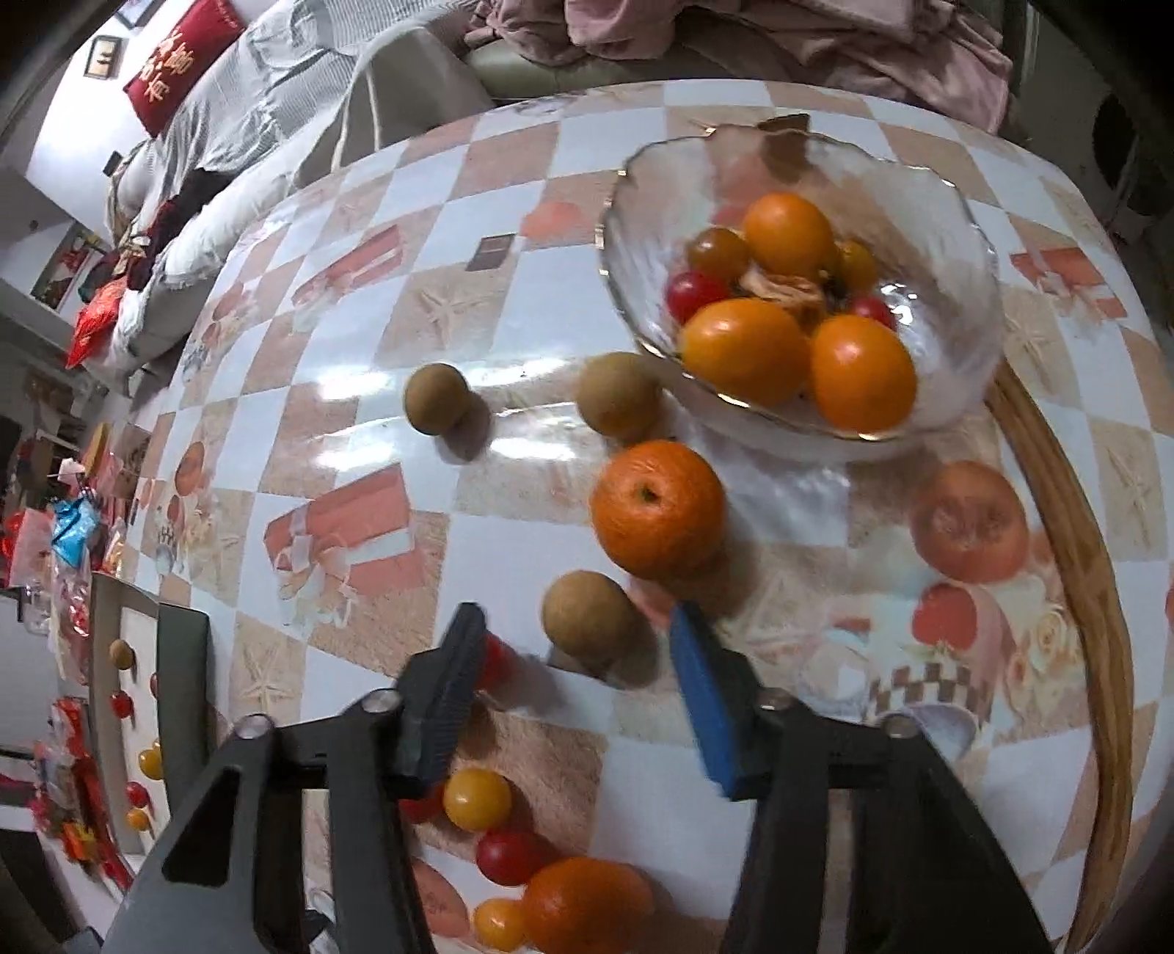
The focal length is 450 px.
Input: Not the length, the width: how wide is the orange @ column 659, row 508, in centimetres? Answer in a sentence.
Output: The real width of the orange @ column 659, row 508 is roughly 3.5 centimetres.
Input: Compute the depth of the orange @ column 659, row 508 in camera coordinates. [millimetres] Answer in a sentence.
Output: The range from the camera to the orange @ column 659, row 508 is 107 millimetres.
